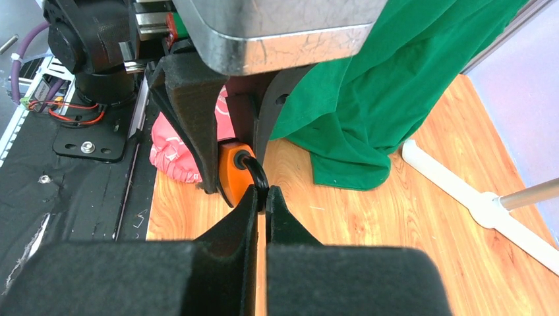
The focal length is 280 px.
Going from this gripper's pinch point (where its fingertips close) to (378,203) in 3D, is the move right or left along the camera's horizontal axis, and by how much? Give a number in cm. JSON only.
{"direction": "right", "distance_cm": 16.2}

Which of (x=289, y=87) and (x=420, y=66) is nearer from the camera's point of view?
(x=289, y=87)

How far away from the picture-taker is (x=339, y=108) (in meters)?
0.445

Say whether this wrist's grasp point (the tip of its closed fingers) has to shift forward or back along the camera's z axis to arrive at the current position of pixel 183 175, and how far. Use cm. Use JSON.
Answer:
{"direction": "forward", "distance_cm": 18.0}

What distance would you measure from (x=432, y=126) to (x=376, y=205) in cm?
26.1

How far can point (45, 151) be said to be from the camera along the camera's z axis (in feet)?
1.010

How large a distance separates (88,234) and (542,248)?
0.671 m

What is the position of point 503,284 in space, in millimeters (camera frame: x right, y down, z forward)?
(352, 199, 436)

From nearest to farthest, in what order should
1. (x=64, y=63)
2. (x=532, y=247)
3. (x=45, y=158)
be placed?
(x=64, y=63) → (x=45, y=158) → (x=532, y=247)

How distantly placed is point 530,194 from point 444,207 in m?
0.115

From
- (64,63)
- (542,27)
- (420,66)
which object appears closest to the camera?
(64,63)

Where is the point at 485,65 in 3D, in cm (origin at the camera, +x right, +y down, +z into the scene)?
(52.5, -22.9, 70.5)

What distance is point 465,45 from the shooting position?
1.348 feet

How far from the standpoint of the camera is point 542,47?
0.595 meters

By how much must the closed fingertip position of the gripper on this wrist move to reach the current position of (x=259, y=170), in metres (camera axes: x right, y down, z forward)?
(-0.003, -0.012, -0.005)

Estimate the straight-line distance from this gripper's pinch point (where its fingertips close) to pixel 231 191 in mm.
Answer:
25

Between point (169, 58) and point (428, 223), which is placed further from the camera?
point (428, 223)

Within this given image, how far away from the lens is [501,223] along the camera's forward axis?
1.549 ft

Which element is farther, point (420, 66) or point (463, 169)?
point (463, 169)

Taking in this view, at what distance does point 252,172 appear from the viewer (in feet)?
0.473

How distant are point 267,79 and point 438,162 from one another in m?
0.466

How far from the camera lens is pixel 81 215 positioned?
29.3cm

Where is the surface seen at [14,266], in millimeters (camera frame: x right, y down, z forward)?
(-237, 100, 254)

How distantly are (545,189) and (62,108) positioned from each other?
0.653m

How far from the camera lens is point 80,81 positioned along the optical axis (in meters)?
0.318

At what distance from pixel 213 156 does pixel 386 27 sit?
0.909 ft

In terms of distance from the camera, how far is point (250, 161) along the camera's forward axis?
149 mm
